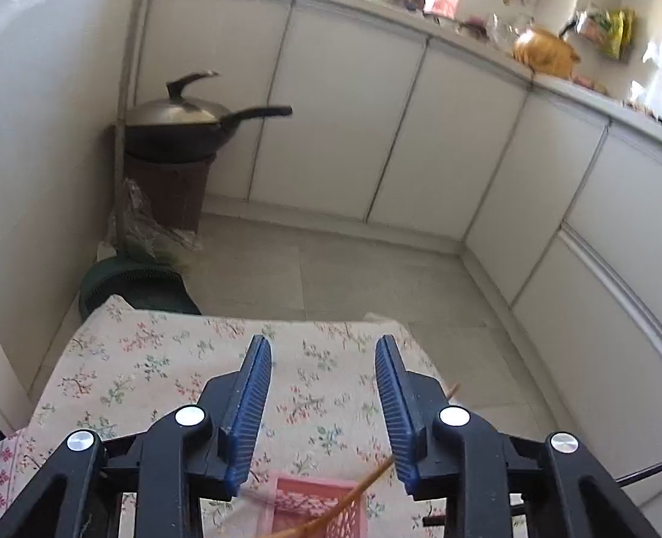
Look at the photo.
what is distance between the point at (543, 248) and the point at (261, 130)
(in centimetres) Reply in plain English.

Roughly 87.7 centimeters.

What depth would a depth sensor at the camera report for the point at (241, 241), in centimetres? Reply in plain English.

It's about 110.3 centimeters away.

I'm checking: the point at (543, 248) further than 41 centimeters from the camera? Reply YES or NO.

YES

